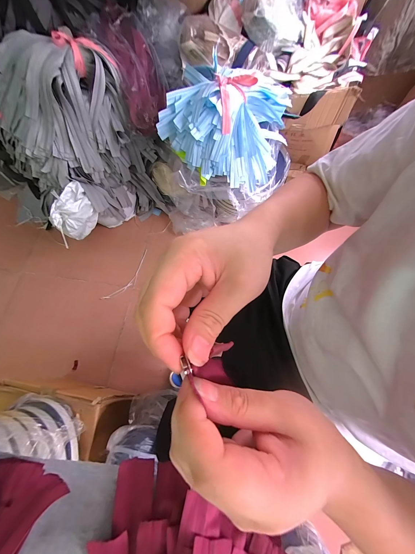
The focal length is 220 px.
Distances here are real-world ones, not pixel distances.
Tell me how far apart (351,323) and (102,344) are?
1.00 meters

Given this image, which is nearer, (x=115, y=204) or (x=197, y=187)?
(x=197, y=187)

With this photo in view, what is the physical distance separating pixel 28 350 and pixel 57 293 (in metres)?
0.28

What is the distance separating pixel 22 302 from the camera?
106.9 cm

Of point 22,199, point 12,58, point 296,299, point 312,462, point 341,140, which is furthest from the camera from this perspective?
point 341,140

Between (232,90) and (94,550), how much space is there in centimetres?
99.5

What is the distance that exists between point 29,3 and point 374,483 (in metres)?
1.39

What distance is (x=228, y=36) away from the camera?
0.82m

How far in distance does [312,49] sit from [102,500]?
144.8cm

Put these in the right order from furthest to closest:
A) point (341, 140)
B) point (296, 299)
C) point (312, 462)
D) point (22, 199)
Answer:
point (341, 140)
point (22, 199)
point (296, 299)
point (312, 462)

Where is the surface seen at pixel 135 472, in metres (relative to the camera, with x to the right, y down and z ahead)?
(-0.084, 0.229, 0.257)

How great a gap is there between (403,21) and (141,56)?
45.63 inches

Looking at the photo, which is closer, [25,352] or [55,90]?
[55,90]

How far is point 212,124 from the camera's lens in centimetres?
67.4

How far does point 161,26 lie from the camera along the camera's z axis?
32.88 inches

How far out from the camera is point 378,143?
24.1 cm

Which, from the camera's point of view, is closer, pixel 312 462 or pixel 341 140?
pixel 312 462

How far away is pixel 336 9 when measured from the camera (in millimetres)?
891

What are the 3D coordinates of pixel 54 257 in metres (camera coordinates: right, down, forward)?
(-0.768, -0.097, 1.103)

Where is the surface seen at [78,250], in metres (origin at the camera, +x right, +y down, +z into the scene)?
(-0.646, -0.134, 1.100)

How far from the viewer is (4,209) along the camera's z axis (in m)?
1.19

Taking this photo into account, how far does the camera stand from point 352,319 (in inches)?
11.08

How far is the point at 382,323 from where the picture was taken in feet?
0.81
